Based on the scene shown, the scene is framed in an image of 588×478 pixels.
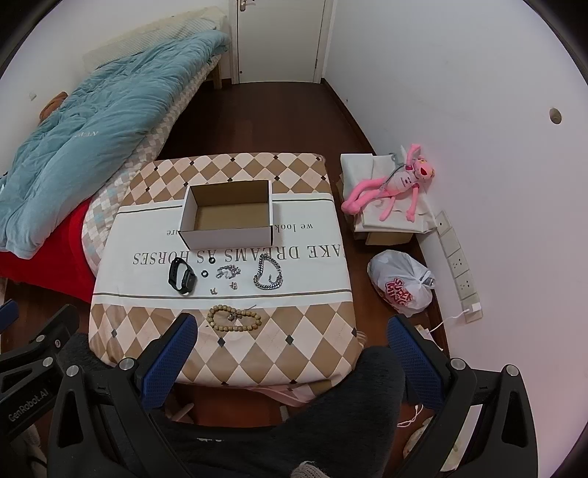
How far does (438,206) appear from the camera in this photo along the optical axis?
0.764 metres

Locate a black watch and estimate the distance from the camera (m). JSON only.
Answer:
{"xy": [181, 276], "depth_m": 0.412}

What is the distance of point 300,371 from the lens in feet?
1.145

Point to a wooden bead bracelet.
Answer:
[235, 318]

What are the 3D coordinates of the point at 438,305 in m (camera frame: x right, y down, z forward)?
(0.620, 0.236, 0.797)

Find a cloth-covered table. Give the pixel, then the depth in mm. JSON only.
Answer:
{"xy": [312, 257], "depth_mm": 455}

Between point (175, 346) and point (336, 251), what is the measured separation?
1.350 feet

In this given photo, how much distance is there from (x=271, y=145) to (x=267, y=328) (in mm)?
1229

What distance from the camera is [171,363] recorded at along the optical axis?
0.251 feet

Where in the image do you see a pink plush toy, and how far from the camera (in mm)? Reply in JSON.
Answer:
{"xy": [395, 184], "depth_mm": 852}

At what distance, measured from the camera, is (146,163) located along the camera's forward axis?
0.567m

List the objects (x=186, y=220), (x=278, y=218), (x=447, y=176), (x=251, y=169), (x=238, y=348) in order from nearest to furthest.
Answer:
(x=238, y=348), (x=186, y=220), (x=278, y=218), (x=251, y=169), (x=447, y=176)

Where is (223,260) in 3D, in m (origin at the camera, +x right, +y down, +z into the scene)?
(-0.137, 0.021, 0.437)

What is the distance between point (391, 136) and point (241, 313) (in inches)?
44.80

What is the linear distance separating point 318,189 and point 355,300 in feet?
1.726

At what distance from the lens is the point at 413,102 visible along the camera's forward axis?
764 mm

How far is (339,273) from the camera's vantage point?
1.455 ft

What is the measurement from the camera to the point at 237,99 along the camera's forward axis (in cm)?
163.7

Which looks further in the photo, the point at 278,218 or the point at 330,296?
the point at 278,218

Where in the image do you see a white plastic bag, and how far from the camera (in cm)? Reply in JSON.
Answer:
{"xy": [402, 283], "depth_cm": 73.5}

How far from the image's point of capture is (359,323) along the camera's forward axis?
839mm

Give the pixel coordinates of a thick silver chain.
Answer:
(268,274)

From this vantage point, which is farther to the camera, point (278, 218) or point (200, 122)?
point (200, 122)
